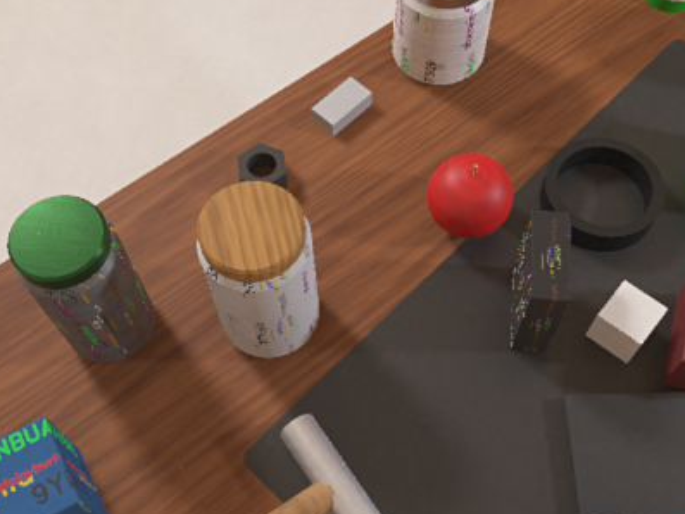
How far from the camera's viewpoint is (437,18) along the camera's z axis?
0.696m

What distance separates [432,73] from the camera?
75.2cm

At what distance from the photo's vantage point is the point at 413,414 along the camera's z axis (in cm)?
62.4

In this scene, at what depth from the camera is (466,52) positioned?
2.414 feet

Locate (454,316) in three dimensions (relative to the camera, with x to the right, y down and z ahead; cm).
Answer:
(8.7, 4.6, 66.1)

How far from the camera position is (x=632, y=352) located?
624mm

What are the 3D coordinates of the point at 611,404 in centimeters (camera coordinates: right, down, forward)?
(19.4, 10.7, 61.6)

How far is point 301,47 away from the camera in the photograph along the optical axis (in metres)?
1.815

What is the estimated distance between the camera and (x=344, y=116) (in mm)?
739

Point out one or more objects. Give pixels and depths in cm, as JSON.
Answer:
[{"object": "nut", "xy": [263, 159], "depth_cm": 72.4}, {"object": "jar", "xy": [259, 268], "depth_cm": 53.1}]

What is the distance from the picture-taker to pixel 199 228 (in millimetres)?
545
